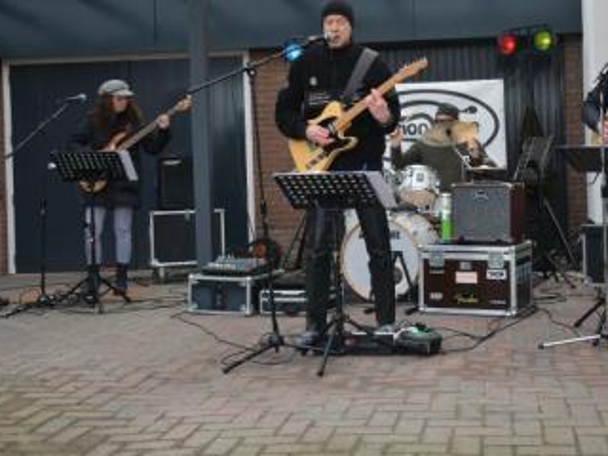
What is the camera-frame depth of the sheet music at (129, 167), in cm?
878.9
